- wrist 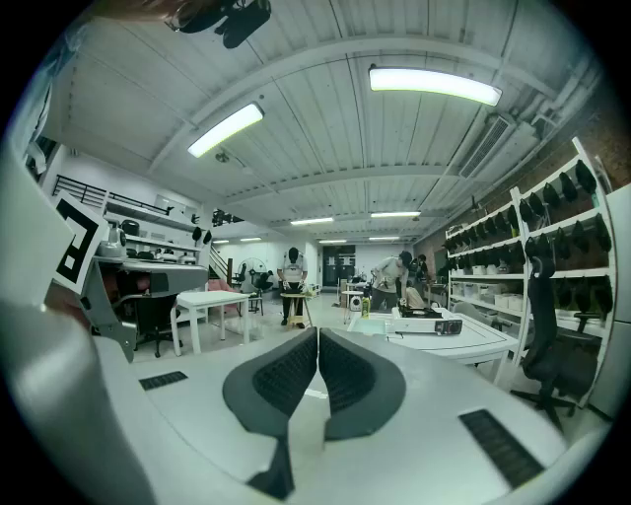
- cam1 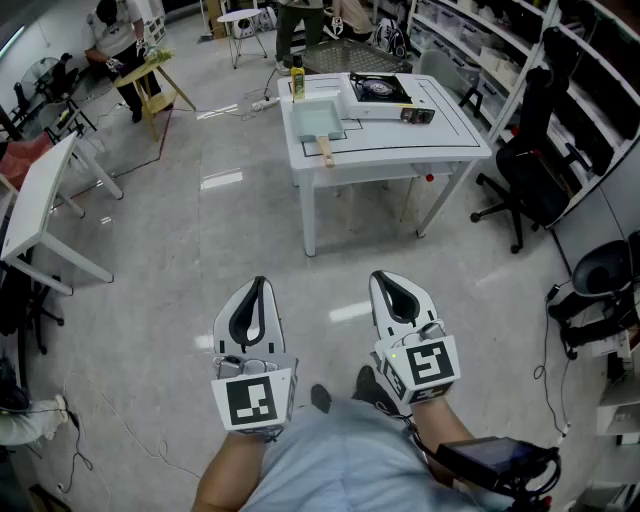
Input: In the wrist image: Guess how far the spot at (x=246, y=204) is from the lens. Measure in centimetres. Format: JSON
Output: {"estimate_cm": 400}
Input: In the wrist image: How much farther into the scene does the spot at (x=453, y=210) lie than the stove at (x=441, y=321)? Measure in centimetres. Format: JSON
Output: {"estimate_cm": 274}
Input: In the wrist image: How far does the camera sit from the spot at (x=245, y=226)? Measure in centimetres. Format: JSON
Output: {"estimate_cm": 565}
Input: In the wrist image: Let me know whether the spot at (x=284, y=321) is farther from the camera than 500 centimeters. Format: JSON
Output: {"estimate": false}
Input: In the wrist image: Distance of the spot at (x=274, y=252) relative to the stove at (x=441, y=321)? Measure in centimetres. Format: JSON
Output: {"estimate_cm": 562}
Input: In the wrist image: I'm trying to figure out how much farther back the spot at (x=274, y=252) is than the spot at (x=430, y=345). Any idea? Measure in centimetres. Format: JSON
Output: {"estimate_cm": 518}
